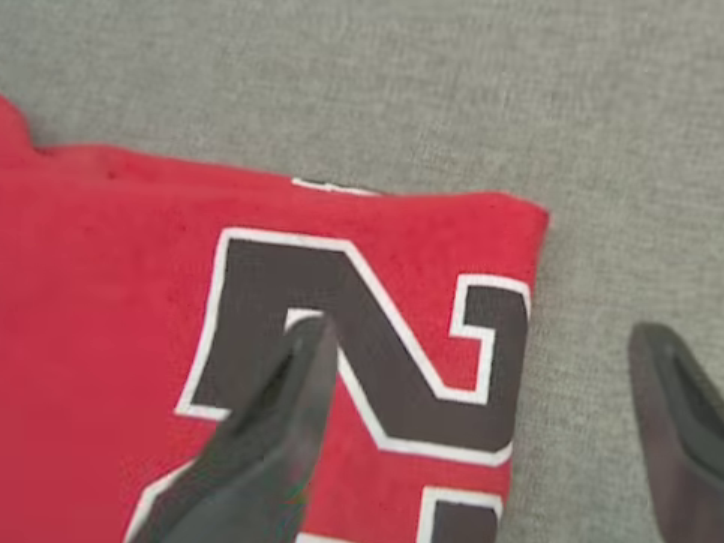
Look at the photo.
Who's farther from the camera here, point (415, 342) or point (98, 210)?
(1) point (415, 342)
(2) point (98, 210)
2
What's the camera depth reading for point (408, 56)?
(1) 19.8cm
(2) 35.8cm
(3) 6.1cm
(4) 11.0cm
1
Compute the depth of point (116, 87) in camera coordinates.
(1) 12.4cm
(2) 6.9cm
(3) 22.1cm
3
